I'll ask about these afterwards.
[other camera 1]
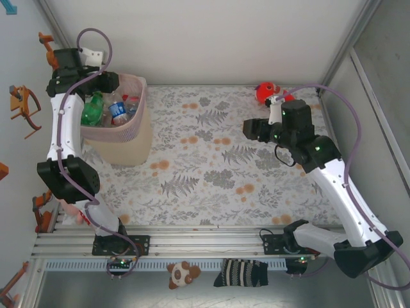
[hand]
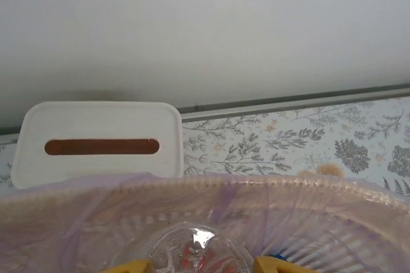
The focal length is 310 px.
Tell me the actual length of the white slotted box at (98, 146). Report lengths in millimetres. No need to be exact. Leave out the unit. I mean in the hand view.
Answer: 189
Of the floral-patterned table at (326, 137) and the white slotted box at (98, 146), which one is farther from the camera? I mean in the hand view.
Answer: floral-patterned table
